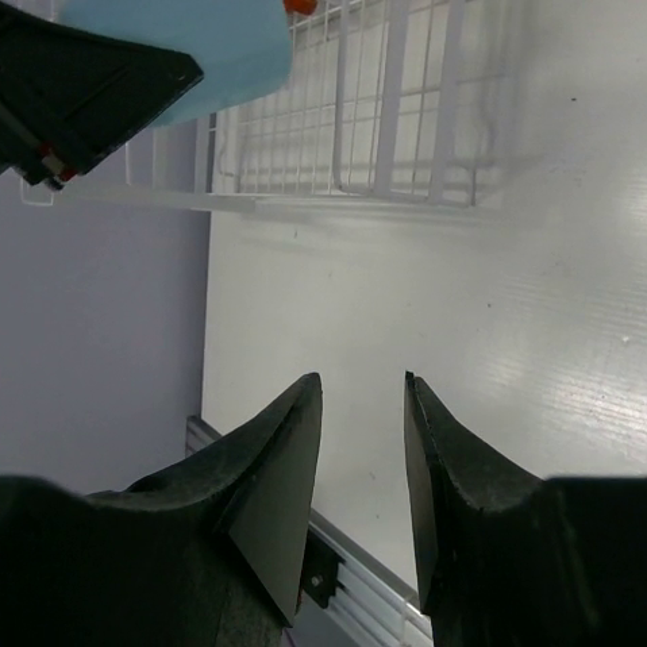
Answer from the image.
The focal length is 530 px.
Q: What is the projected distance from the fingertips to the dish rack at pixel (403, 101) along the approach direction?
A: about 14.9 in
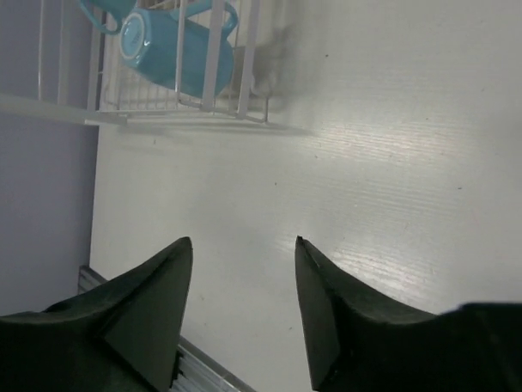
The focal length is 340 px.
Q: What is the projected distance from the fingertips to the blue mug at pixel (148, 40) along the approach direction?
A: about 10.2 in
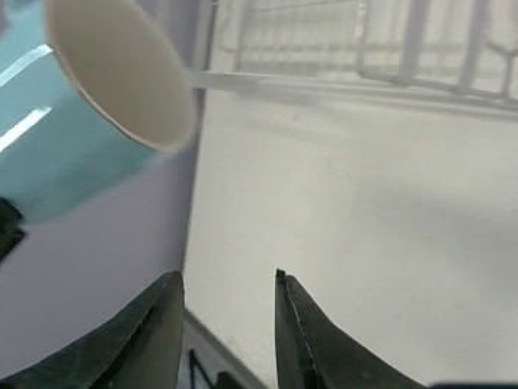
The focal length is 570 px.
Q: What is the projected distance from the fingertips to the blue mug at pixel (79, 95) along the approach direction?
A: about 3.3 in
